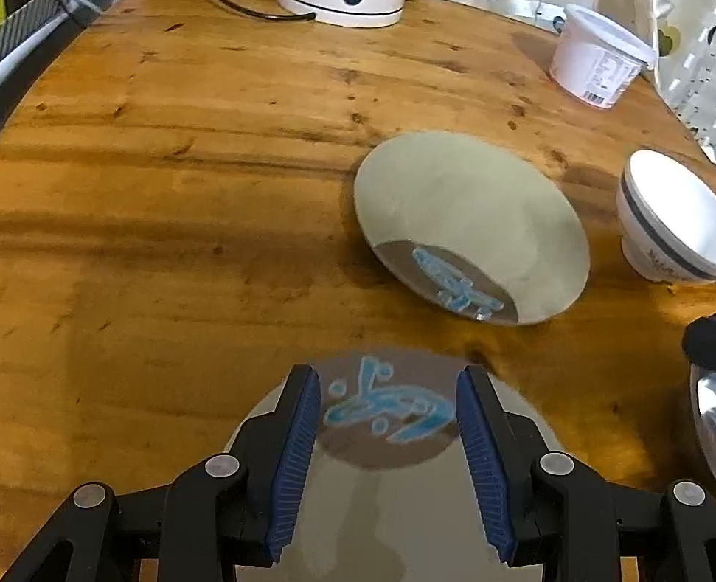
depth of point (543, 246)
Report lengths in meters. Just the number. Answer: 0.263
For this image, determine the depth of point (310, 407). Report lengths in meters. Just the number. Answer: 0.109
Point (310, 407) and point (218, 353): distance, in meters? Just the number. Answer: 0.103
